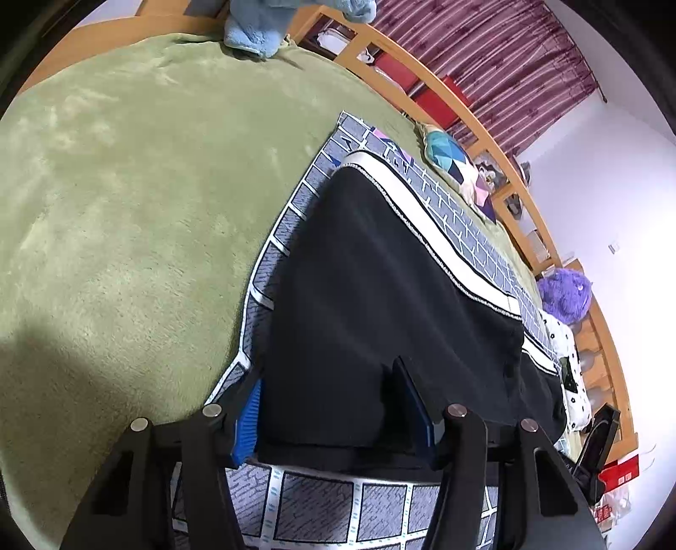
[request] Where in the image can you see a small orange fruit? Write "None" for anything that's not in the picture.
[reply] None
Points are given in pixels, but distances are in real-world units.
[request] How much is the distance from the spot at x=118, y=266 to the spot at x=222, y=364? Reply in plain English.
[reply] ~0.066 metres
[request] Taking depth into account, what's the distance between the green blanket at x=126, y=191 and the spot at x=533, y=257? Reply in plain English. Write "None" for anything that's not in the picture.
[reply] roughly 1.789 metres
